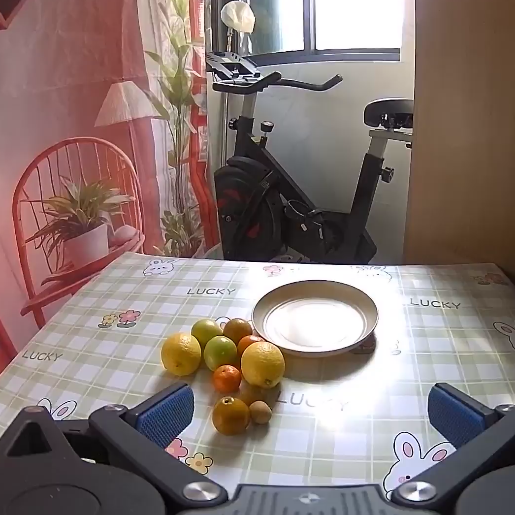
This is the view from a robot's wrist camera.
Prompt: Given a 94 mm finger opening, is the big yellow citrus fruit at pixel (261, 360) narrow enough?
Response: Yes.

Prompt: The big yellow citrus fruit at pixel (261, 360) needs to end up where the lime at pixel (219, 351) is; how far left/right, up/down and forward/back should it go by the camera's axes? Give it in millimetres.
Response: 58 left / 5 up / 32 forward

